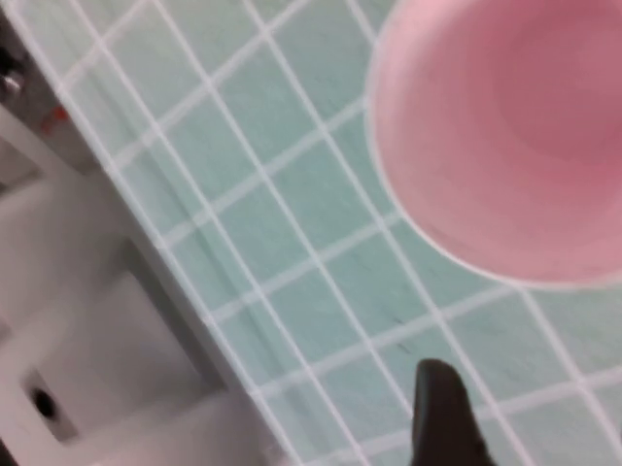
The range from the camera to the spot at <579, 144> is twenty-one centimetres.
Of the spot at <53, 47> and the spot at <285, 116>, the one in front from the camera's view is the spot at <285, 116>.
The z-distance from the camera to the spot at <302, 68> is twenty-six centimetres.
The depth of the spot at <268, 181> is twenty-nine centimetres.
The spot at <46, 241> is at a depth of forty-eight centimetres.
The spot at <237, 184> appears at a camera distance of thirty centimetres.
